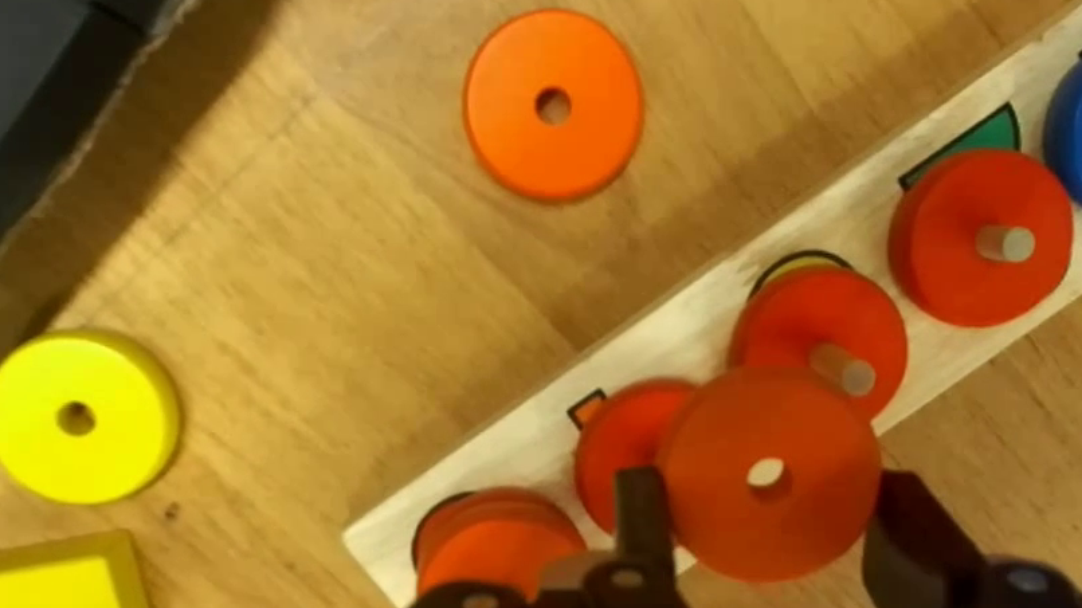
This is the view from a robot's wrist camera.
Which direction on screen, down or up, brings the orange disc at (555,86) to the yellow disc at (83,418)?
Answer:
Down
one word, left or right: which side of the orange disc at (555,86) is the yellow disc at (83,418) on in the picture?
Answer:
Left
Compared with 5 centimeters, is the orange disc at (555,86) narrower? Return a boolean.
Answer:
True
